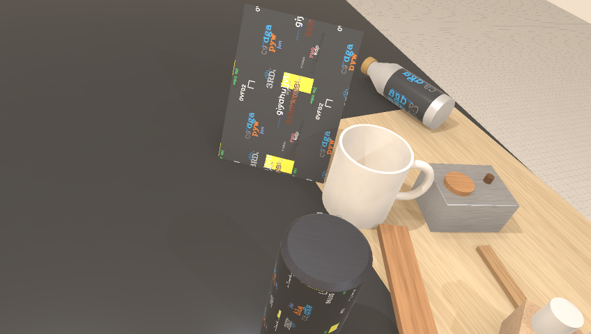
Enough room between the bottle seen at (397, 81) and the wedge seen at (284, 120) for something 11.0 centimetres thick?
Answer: yes
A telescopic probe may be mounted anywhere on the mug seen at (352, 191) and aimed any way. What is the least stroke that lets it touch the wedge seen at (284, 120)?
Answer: approximately 0.5 centimetres
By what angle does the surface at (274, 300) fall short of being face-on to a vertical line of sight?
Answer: approximately 90 degrees
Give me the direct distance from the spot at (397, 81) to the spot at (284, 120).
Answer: approximately 24.7 centimetres
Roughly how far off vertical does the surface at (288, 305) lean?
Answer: approximately 0 degrees
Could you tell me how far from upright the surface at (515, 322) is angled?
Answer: approximately 0 degrees
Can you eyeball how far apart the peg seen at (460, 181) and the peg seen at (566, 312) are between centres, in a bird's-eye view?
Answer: approximately 17.0 centimetres
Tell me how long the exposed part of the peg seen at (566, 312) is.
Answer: approximately 2.9 centimetres
